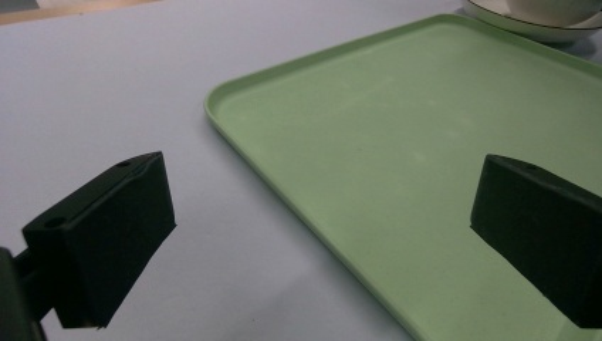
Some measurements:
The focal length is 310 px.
please estimate depth for the surface at (459, 165) Answer: 0.218 m
Quick one: the surface at (374, 70) nearer the lens than the surface at (81, 95)? Answer: no
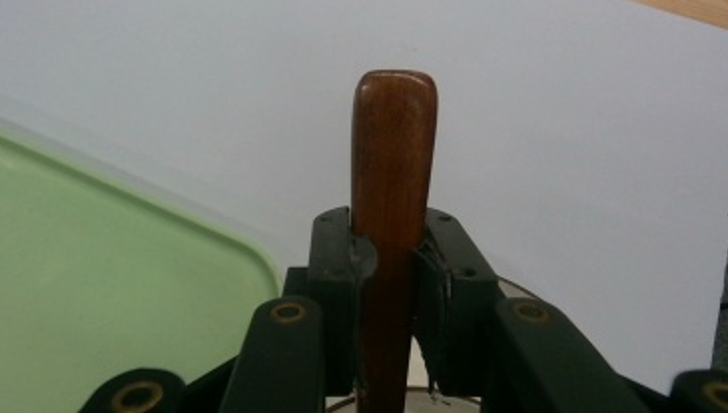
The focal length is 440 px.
please estimate depth for the surface at (639, 18) Answer: 0.282 m
Quick one: the surface at (174, 326) nearer the lens than the surface at (437, 292)? Answer: no
